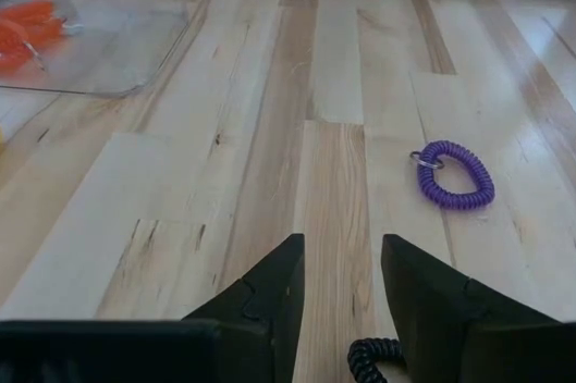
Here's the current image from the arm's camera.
Of the two objects the black coil and the orange-red coiled keychain at pixel (24, 29), the closer one to the fingertips is the black coil.
The correct sideways move for the gripper to line up with the purple spring keychain at pixel (467, 201) is to the right.
Considering only the image's vertical axis, the way the purple spring keychain at pixel (467, 201) lies from the orange-red coiled keychain at pixel (24, 29) is down.
